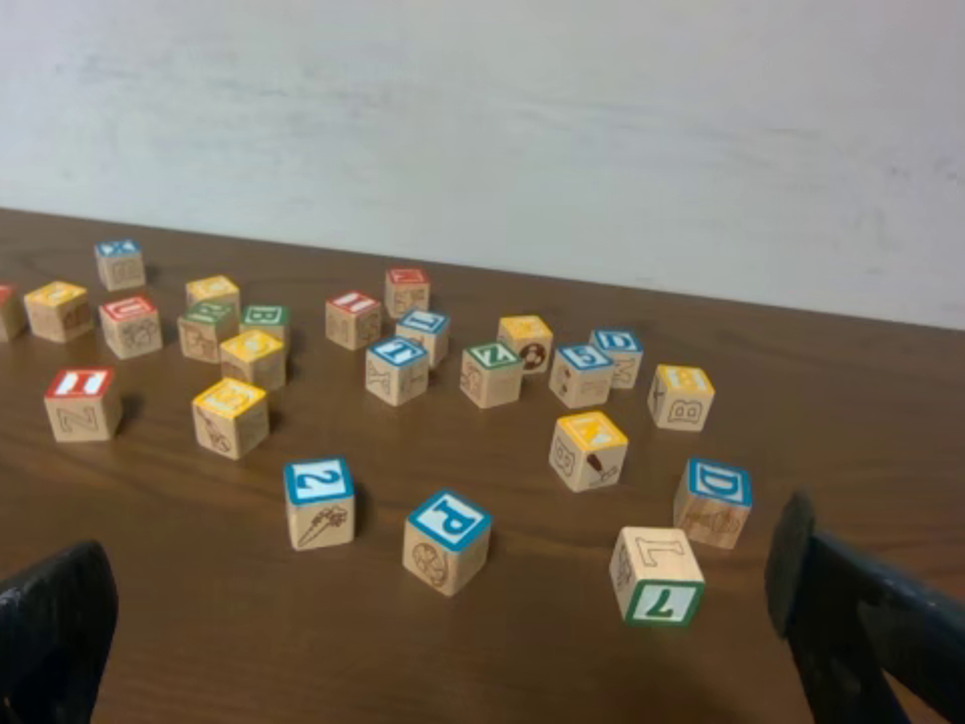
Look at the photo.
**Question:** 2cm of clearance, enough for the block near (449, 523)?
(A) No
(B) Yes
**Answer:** A

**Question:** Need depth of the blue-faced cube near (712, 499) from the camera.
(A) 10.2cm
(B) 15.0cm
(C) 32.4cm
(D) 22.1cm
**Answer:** C

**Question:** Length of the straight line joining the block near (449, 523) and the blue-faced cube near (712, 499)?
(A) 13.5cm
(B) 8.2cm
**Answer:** A

